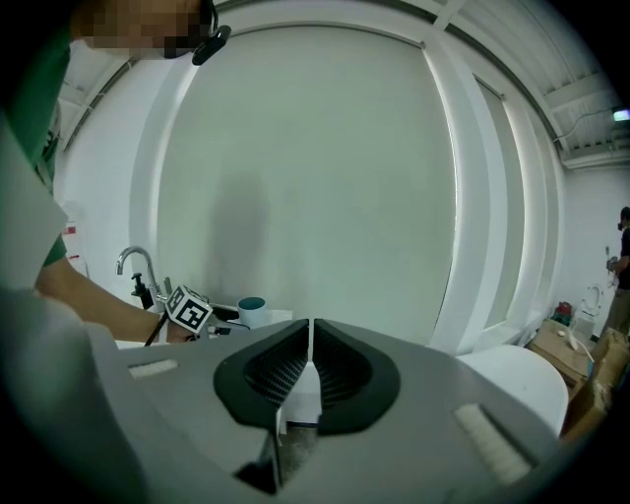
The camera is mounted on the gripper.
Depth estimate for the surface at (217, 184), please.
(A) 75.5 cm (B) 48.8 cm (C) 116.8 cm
(B)
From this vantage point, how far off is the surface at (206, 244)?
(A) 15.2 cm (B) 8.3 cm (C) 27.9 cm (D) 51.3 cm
(D)
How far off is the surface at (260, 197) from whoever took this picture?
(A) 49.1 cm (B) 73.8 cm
(A)
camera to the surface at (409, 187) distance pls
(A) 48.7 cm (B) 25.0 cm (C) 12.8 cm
(A)
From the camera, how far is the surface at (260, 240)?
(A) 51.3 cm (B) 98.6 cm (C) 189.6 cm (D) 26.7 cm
(A)
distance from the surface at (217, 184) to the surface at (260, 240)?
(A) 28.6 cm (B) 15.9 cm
(A)
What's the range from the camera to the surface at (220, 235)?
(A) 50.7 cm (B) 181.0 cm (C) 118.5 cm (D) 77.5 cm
(A)
